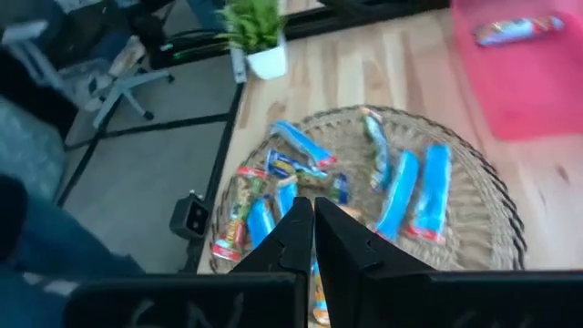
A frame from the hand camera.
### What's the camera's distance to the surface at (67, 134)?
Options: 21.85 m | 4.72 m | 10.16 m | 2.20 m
2.20 m

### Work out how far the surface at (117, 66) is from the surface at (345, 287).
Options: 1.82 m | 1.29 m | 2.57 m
2.57 m

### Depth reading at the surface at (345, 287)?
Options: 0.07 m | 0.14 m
0.07 m

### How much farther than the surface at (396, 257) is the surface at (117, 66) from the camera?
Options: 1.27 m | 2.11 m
2.11 m

